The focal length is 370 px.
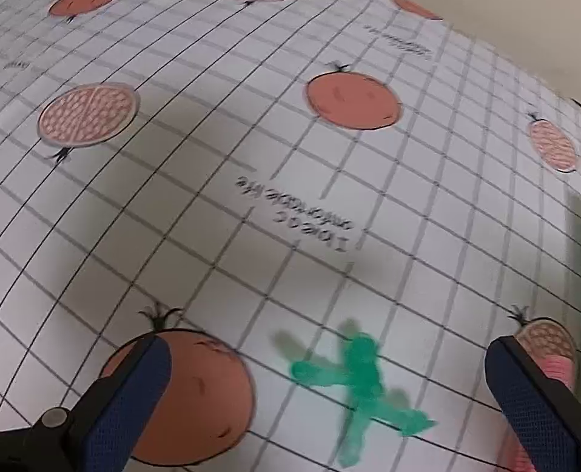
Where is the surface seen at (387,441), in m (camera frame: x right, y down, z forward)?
(0.042, 0.094, 0.147)

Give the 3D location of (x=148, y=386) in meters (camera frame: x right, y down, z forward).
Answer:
(-0.040, 0.041, 0.092)

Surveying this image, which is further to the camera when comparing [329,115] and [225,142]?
[329,115]

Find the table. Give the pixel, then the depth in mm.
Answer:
(219,69), 242 mm

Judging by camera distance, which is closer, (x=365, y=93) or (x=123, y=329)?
(x=123, y=329)

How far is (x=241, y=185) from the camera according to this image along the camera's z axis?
0.199 meters

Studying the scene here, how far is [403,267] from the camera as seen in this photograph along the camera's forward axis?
0.191m

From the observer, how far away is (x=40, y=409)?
0.422ft

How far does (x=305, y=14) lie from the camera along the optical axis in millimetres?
296

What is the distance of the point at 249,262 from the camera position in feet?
0.589

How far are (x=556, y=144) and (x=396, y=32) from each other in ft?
0.611

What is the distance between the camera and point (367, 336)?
0.558 ft

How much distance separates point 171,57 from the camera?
0.243 m

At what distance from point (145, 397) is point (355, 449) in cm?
10.0

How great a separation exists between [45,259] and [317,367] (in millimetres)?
146

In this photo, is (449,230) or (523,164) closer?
(449,230)

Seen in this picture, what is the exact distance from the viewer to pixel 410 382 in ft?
0.531

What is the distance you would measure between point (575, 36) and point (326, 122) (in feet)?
1.154
